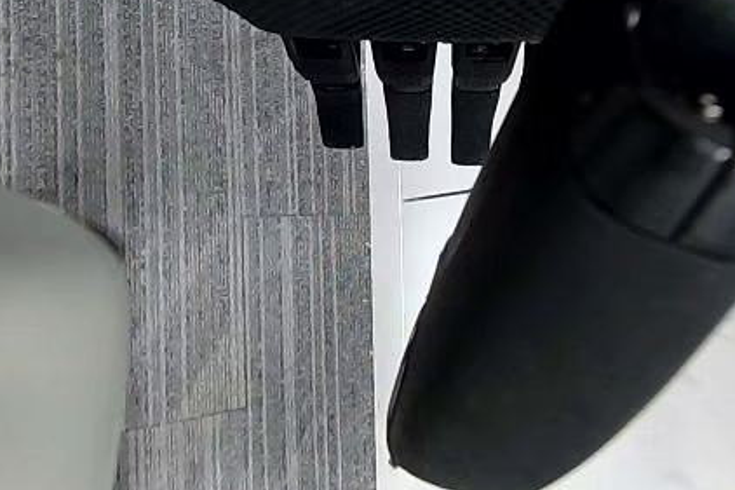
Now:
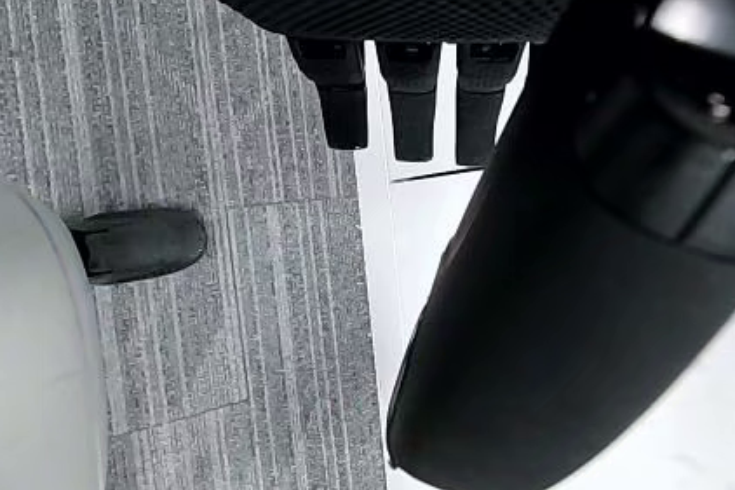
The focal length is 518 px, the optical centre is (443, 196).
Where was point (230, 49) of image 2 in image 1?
[260, 66]
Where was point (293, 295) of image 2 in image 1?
[299, 307]
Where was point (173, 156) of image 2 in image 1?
[196, 162]
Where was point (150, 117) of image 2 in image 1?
[179, 124]
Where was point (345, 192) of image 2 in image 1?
[358, 210]
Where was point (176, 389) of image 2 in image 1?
[177, 391]
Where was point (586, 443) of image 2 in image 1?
on the gripper
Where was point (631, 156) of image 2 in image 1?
on the gripper
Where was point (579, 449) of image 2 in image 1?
on the gripper
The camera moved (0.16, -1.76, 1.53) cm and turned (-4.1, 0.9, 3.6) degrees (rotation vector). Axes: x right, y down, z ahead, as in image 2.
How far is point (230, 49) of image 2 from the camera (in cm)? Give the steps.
Same point in image 1: (260, 66)
Lens distortion: small
Corrected for the turn = (260, 66) rotated by (4.1, -0.9, -3.6) degrees = (238, 37)
Parallax in y = 37 − 49 = -12 px
Pixels from centre = 37 − 196 = -159 px
Depth = (focal length × move down − pixels from centre × move ahead) ÷ parallax = (518 × (-1.76) − (-159) × 1.53) ÷ (-12) = (-911.68 − (-243.27)) ÷ (-12) = -668.41 ÷ (-12) = 55.7 cm
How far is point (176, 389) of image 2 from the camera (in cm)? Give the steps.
Same point in image 1: (177, 391)
Lens distortion: small
Corrected for the turn = (177, 391) rotated by (4.1, -0.9, -3.6) degrees = (185, 367)
Parallax in y = 367 − 389 = -22 px
Pixels from centre = 367 − 196 = 171 px
Depth = (focal length × move down − pixels from centre × move ahead) ÷ parallax = (518 × (-1.76) − 171 × 1.53) ÷ (-22) = (-911.68 − 261.63) ÷ (-22) = -1173.31 ÷ (-22) = 53.3 cm
